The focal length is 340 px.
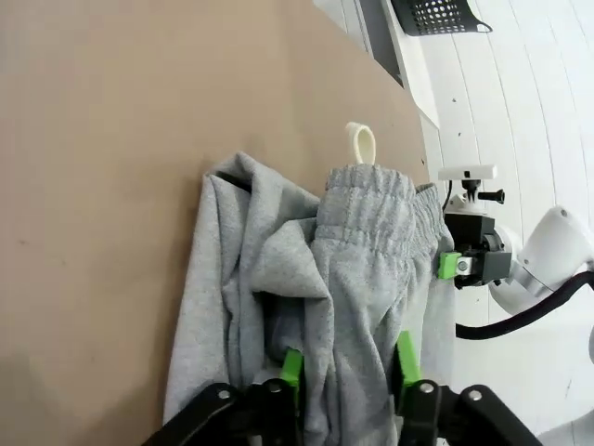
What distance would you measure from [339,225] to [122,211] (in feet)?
0.259

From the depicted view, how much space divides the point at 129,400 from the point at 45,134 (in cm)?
9.6

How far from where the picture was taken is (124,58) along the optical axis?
0.359 feet

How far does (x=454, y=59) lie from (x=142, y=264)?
1.742 m

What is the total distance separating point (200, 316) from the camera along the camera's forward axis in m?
0.125

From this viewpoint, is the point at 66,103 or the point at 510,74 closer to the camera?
the point at 66,103

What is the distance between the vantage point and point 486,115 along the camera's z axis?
138.7 cm

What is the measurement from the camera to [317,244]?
0.121m

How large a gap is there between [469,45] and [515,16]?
333 millimetres

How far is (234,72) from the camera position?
16.6cm

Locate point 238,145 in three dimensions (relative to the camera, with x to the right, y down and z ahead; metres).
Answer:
(-0.029, -0.042, 0.166)

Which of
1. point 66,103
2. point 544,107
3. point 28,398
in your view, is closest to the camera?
point 28,398

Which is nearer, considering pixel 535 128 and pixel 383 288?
pixel 383 288

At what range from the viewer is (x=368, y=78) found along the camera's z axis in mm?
372

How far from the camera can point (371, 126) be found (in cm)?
36.0

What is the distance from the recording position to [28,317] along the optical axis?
0.075m

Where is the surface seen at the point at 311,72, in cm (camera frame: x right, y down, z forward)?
(1.2, -12.2, 24.5)

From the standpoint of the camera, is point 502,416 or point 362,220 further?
point 362,220

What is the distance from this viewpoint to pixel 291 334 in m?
0.119

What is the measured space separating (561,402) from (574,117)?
159.0cm

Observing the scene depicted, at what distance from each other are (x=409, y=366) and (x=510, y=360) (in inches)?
75.63

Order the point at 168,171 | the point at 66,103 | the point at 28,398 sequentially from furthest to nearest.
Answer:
the point at 168,171, the point at 66,103, the point at 28,398

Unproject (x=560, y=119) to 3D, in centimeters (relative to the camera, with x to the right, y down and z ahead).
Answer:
(129.2, -52.9, 121.9)
